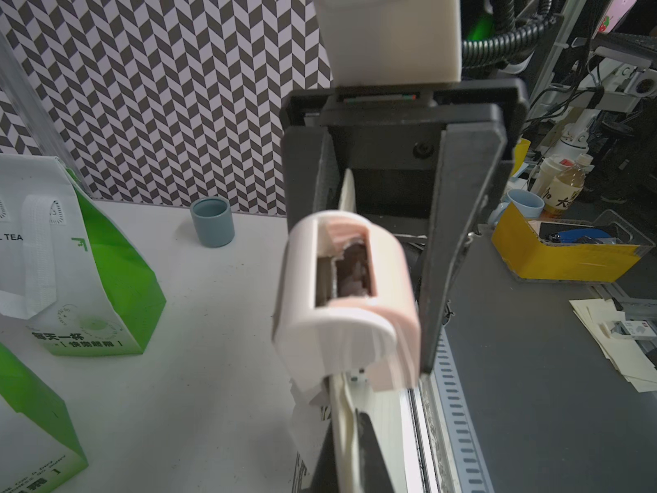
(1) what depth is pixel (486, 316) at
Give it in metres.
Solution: ~0.513 m.
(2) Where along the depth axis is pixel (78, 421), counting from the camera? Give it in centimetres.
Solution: ~34.4 cm.
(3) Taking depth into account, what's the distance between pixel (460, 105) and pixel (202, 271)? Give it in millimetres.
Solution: ~524 mm.
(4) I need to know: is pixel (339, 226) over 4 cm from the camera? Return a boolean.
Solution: True
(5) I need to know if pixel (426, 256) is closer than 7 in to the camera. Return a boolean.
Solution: True
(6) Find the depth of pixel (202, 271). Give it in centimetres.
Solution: ~53.1 cm.
